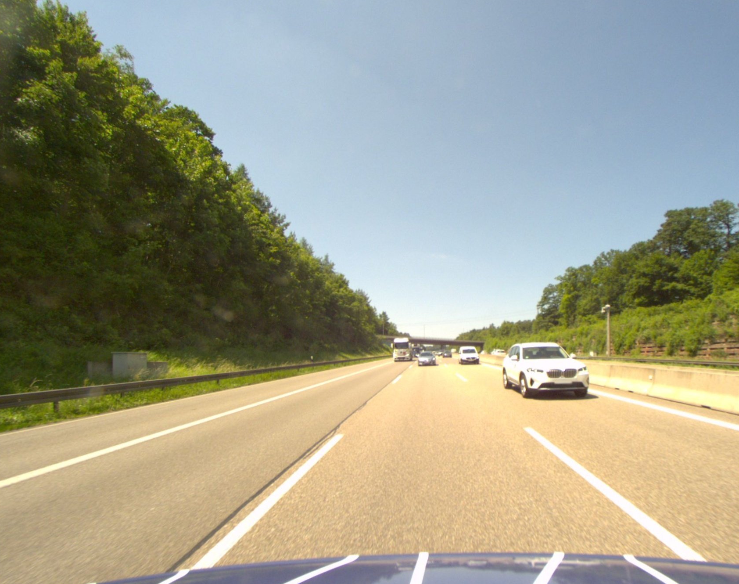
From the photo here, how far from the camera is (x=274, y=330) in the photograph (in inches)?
1837

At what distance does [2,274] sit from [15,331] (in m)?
4.71

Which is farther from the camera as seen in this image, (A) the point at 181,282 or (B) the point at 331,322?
(B) the point at 331,322

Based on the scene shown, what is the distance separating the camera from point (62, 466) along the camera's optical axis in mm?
6750

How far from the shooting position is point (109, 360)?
60.0 ft

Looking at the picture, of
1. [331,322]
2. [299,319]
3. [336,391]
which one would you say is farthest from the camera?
[331,322]

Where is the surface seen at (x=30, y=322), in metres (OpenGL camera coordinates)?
(-13.75, -1.51, -18.70)

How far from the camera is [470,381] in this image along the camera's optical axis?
18575mm

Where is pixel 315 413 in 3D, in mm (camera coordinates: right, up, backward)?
(-1425, -3379, -10950)

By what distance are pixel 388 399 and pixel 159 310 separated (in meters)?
21.4

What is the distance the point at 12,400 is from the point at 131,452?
794cm

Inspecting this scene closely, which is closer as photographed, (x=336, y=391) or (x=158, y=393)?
(x=158, y=393)

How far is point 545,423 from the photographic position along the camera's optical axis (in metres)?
7.89

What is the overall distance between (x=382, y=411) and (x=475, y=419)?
291cm

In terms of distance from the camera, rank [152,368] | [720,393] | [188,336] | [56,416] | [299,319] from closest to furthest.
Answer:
[720,393], [56,416], [152,368], [188,336], [299,319]

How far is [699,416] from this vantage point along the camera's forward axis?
7631 mm

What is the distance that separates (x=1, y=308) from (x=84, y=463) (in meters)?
16.5

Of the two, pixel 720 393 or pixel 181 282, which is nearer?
pixel 720 393

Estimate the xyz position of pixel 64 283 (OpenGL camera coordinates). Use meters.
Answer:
(-14.63, 0.11, -22.21)

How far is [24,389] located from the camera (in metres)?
13.6

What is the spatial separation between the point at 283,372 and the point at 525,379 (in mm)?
18254

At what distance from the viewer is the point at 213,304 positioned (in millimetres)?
36379

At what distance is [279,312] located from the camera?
49185mm
